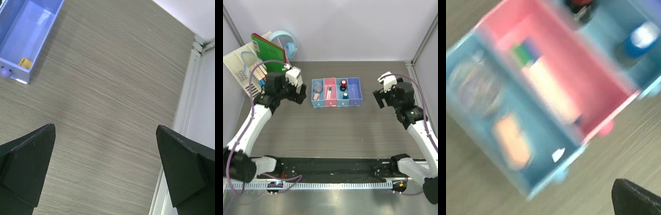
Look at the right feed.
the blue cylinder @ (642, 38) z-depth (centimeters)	31.7
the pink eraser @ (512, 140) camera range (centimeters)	33.4
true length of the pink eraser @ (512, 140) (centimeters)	6.1
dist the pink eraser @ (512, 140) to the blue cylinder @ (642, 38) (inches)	6.9
